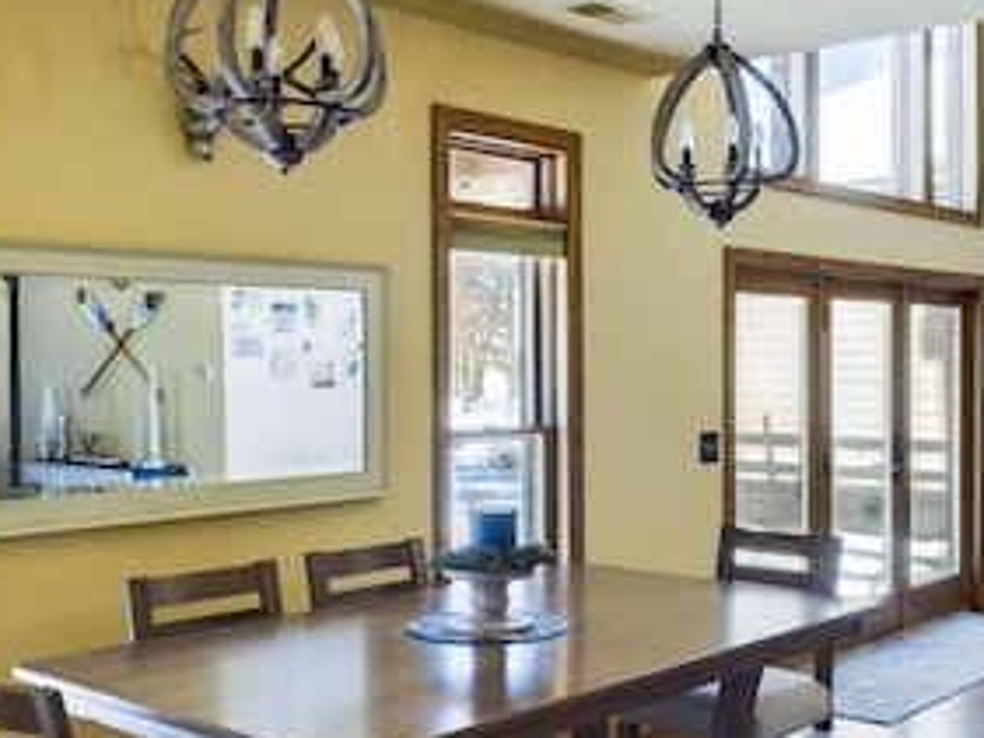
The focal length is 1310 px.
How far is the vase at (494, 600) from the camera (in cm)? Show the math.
Edge pixels: (456, 620), (536, 620)
Physical size ≈ 19.0 cm
Size in the image = 536 − 456 = 80 px
Distance from the camera = focal length × physical size ÷ size in the image = 1310 × 19.0 ÷ 80 = 311.1 cm
